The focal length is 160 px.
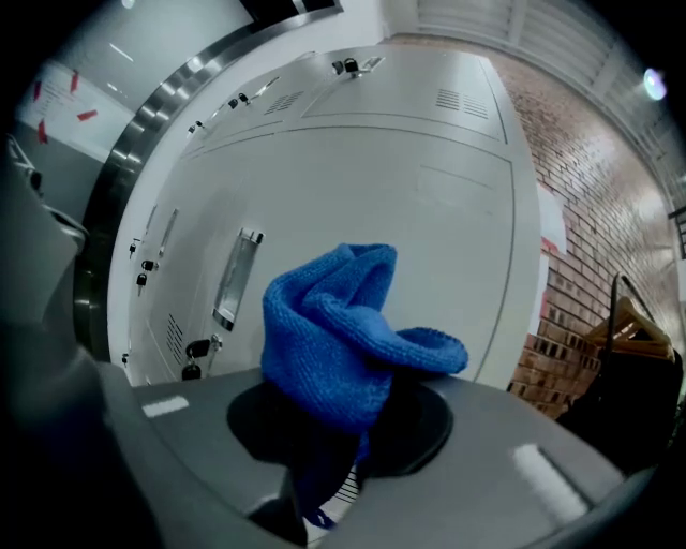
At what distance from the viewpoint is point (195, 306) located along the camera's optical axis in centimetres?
16.3

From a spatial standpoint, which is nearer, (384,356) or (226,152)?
(384,356)

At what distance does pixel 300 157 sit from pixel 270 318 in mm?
173

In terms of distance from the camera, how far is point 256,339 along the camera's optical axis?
128 mm

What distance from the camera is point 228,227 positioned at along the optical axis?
0.540 feet

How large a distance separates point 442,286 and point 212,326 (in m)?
0.223

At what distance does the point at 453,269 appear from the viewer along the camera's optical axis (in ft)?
0.316

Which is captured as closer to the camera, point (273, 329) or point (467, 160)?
point (273, 329)

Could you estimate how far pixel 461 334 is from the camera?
0.088 metres

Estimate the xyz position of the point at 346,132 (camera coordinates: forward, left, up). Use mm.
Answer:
(144, -3, 155)

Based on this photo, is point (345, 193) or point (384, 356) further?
point (345, 193)

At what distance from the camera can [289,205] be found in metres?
0.143

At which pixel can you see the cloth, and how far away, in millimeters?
(343, 344), 64 millimeters

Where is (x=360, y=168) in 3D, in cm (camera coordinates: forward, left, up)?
(12.9, -1.5, 9.4)

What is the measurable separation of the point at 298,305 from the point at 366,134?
177 millimetres

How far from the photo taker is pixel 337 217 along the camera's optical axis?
126 millimetres

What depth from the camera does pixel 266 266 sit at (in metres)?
0.137

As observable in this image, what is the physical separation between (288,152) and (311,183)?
0.232 feet
